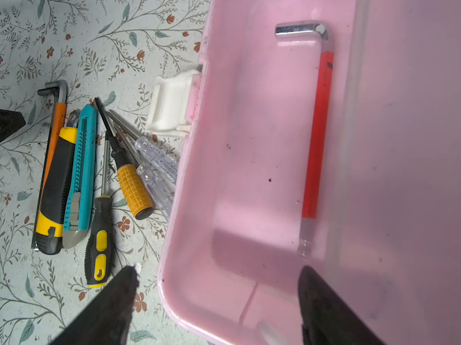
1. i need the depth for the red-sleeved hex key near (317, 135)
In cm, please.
18.2 centimetres
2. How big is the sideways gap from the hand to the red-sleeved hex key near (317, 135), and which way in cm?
8.2 centimetres to the right
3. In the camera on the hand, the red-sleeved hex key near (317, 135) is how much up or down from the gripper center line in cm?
1.6 centimetres up
